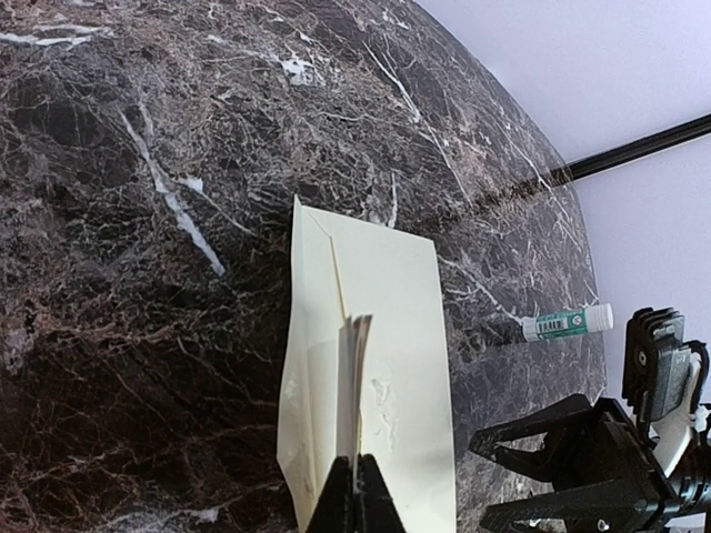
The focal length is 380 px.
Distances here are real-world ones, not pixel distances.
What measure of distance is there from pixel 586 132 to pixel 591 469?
720 millimetres

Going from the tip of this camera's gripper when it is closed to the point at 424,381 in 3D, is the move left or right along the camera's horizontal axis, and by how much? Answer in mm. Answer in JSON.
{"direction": "right", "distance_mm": 46}

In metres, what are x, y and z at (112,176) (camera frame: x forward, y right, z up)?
(0.130, -0.093, 0.037)

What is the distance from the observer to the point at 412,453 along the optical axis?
0.662 ft

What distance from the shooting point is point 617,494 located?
0.128 m

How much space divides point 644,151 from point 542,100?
1.067ft

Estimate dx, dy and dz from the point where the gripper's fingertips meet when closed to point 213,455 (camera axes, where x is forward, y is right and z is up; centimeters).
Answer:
(4.0, -5.5, -2.0)

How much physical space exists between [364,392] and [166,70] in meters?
0.189

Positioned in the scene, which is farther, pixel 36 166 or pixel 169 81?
pixel 169 81

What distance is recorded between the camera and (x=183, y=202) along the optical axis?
0.150 m

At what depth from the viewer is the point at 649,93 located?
51.3 cm

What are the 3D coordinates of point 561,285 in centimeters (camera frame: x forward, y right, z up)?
(46.4, 29.4, -2.4)

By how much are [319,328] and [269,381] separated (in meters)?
0.037

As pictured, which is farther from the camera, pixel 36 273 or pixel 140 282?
pixel 140 282

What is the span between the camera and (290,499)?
14.9 cm

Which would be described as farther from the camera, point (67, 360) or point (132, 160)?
point (132, 160)

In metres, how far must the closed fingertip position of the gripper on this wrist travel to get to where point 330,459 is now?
0.078

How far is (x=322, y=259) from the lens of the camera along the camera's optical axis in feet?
0.634

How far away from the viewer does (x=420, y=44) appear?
0.348 metres

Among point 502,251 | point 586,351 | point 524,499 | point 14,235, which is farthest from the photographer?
point 586,351

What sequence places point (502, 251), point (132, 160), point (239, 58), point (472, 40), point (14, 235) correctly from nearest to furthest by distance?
1. point (14, 235)
2. point (132, 160)
3. point (239, 58)
4. point (502, 251)
5. point (472, 40)

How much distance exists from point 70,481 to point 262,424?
0.273ft

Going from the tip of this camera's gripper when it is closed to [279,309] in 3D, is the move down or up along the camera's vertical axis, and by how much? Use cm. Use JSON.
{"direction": "up", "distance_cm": 3.5}

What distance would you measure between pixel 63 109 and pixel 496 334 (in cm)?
32.8

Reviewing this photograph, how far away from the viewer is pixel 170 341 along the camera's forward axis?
0.134m

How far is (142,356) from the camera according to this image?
0.410 ft

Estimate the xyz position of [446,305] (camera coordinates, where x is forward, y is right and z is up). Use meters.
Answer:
(0.259, 0.069, -0.026)
